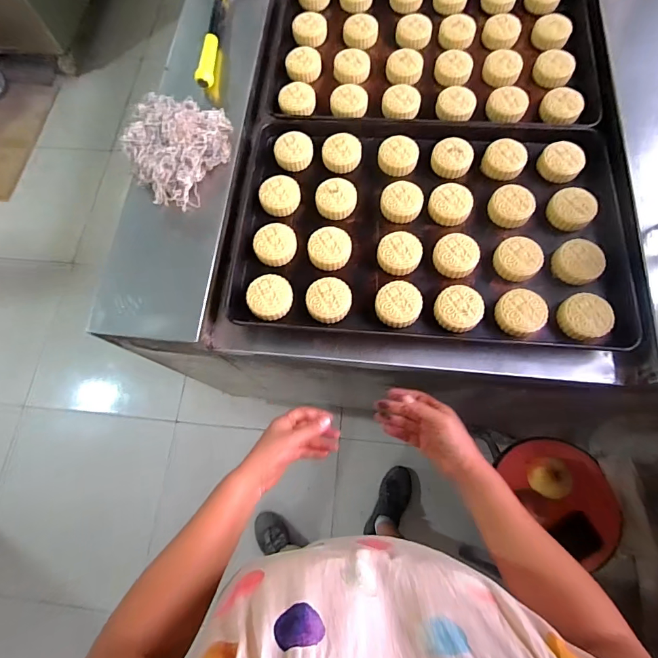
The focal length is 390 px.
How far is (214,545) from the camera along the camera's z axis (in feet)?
1.390

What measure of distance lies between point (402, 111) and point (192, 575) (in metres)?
0.757

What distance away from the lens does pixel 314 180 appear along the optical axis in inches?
26.96

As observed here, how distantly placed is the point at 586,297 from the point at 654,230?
156 mm

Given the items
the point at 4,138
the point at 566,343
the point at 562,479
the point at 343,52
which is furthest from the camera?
the point at 4,138

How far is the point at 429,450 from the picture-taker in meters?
0.567

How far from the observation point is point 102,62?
6.471 ft

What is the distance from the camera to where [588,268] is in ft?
1.898

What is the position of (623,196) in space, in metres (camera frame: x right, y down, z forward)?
(0.460, -0.209, 0.601)

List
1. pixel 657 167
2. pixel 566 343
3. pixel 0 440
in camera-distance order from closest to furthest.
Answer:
pixel 566 343
pixel 657 167
pixel 0 440

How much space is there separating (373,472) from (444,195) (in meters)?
1.036

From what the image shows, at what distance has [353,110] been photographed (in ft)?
2.307

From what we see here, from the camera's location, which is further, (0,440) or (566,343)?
(0,440)

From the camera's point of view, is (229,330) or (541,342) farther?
(229,330)

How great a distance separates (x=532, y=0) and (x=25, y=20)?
2194mm

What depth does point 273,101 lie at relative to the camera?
735 millimetres

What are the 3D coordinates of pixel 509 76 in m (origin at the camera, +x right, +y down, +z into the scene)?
(0.336, -0.471, 0.707)

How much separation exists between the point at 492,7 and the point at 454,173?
41.8 cm

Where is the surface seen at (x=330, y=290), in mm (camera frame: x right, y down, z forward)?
(2, -59, 583)

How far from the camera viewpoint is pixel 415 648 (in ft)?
0.912

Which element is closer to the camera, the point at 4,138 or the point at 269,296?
the point at 269,296

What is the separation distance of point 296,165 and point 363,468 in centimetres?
105.6

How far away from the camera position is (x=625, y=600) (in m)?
1.245
